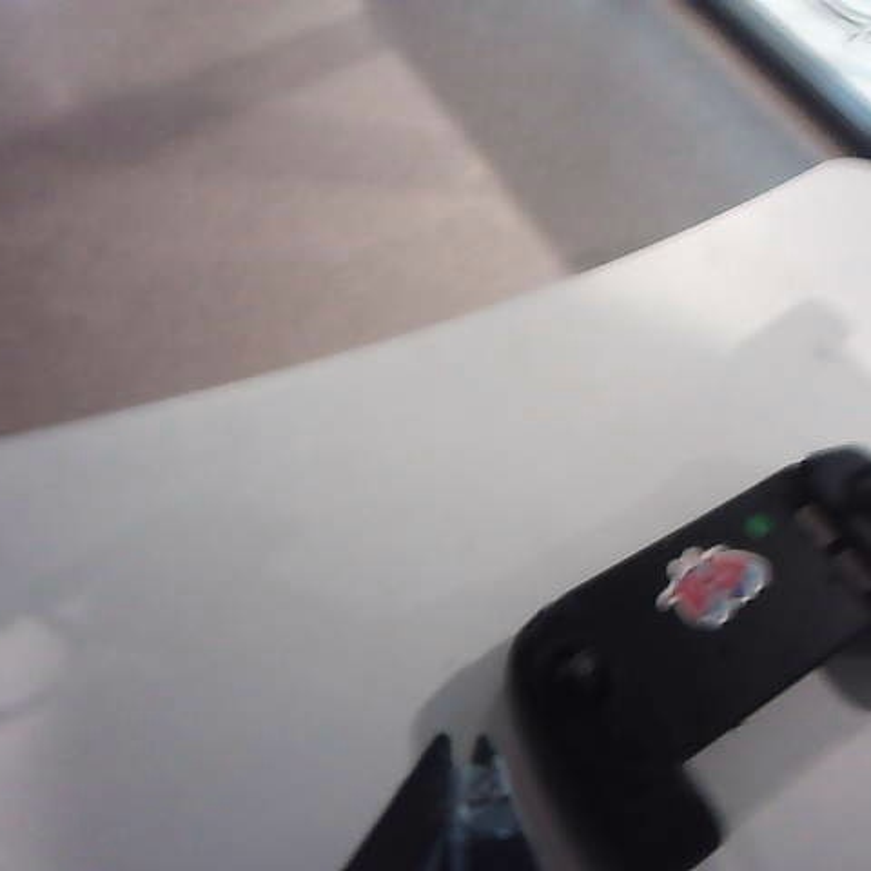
Query: For the next grasp on the reddish logo sticker at [714, 581], shift left or shift right?
a: left
b: right
Result: b
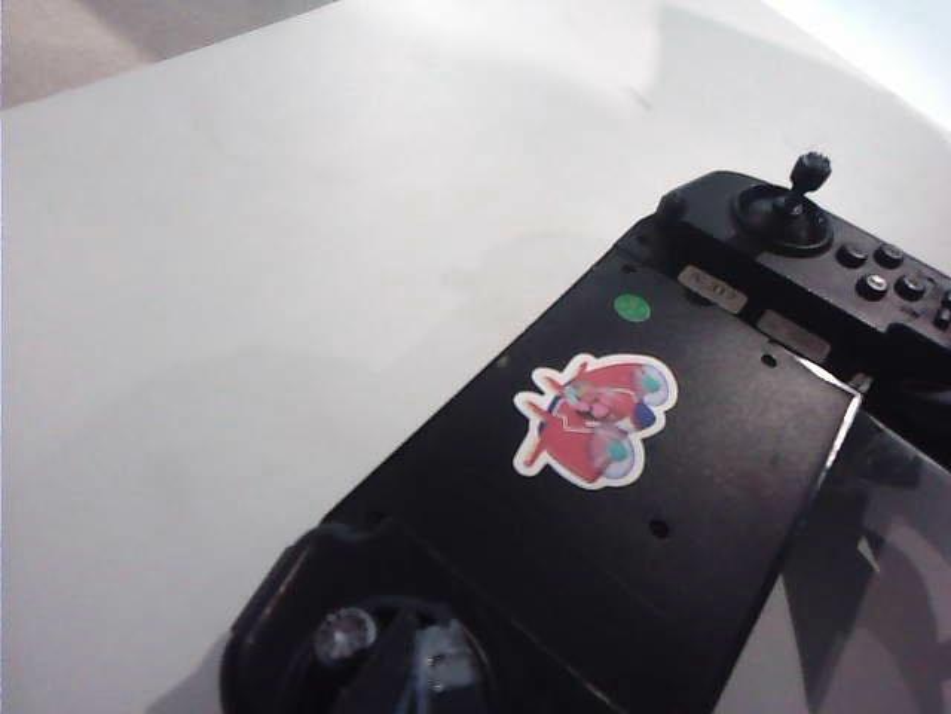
Query: For the next grasp on the reddish logo sticker at [592, 415], shift left or shift right?
a: right
b: left
Result: a
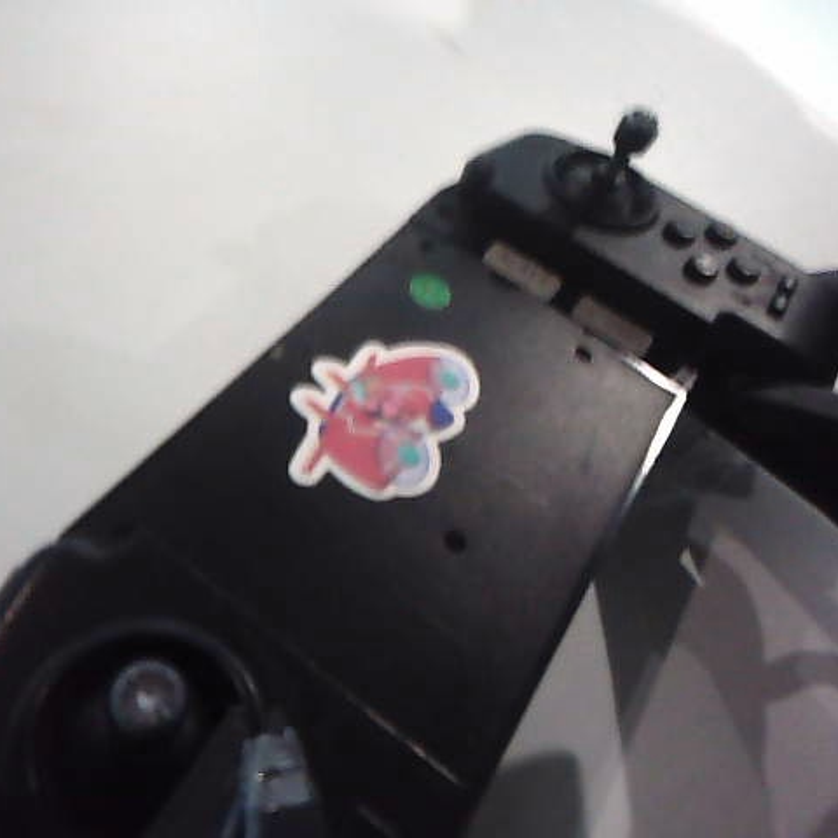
Query: For the next grasp on the green light at [428, 288], shift left or shift right?
a: right
b: left
Result: a
